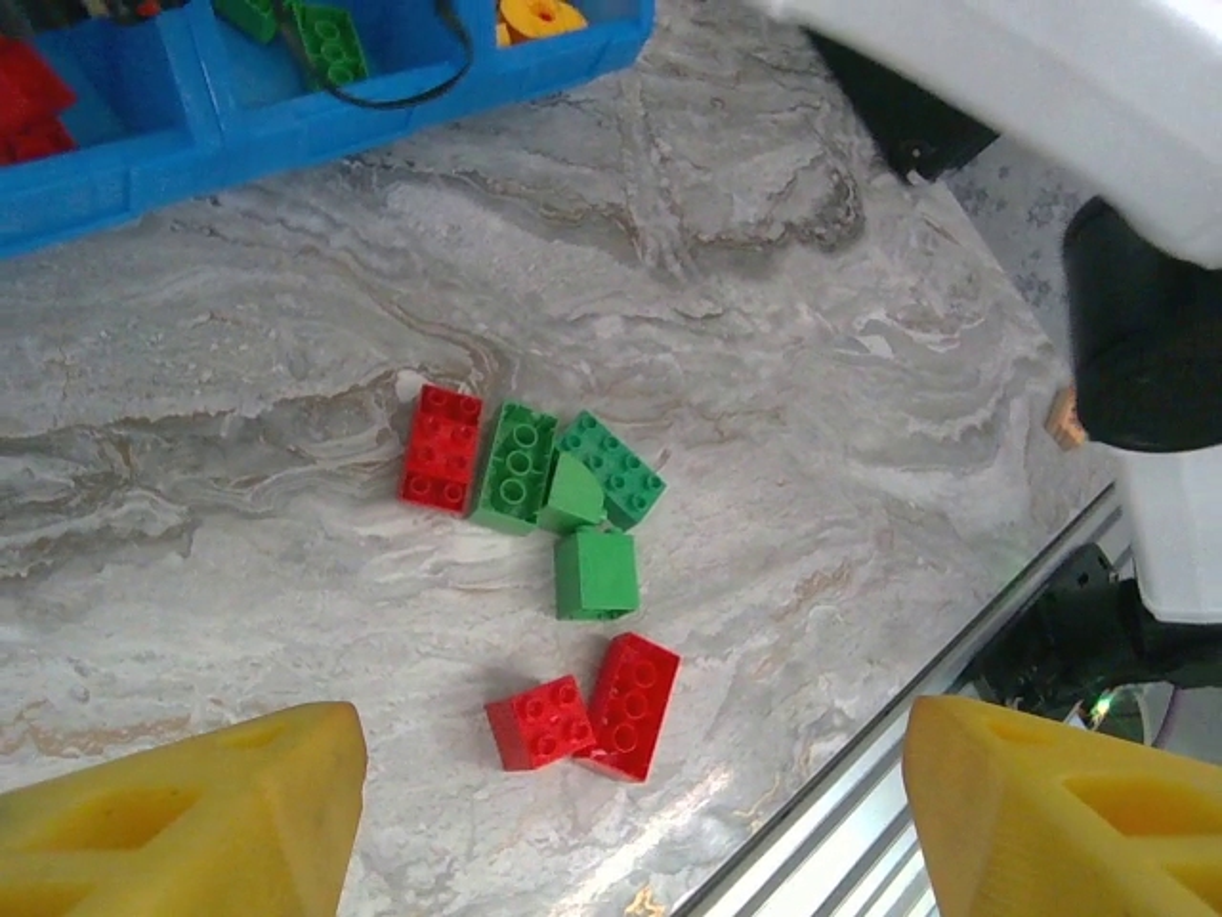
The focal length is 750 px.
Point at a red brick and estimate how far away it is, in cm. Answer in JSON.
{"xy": [443, 449], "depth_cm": 37.0}
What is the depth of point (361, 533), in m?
0.36
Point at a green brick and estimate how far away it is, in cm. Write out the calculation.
Position in the image: (575, 488)
Edges: (569, 529), (586, 468)
Size in the image = √((586 − 569)² + (529 − 468)²) = 63 px
Actual size ≈ 3.2 cm
Distance = focal length × actual size ÷ size in the image = 750 × 3.2 ÷ 63 = 38.1 cm
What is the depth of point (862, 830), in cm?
41.9
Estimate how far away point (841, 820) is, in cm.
41.6
